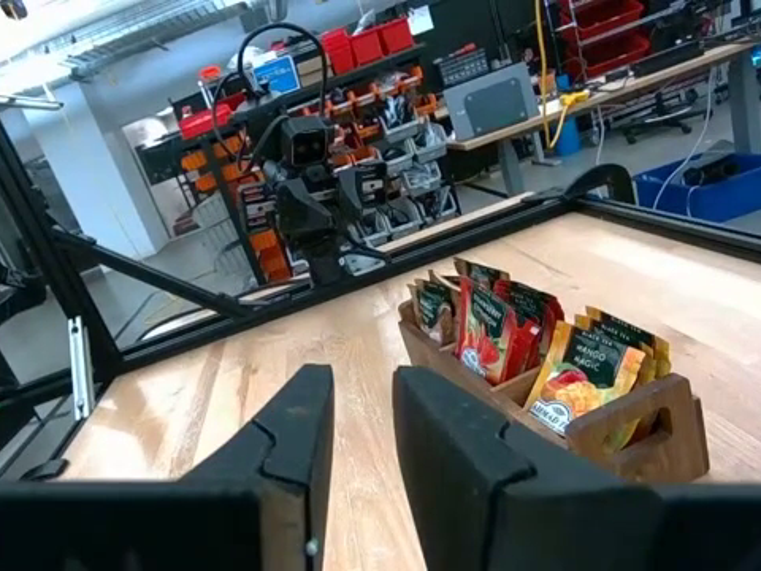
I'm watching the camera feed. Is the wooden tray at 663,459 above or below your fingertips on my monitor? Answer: The wooden tray at 663,459 appears below the fingertips in the picture.
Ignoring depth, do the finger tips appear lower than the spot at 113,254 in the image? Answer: Yes.
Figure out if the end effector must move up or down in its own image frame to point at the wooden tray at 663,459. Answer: Needs to go down.
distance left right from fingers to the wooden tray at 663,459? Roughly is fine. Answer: That's 0.17 meters to the right.
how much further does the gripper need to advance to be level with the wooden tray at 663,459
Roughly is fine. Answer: Close to 0.12 meters.
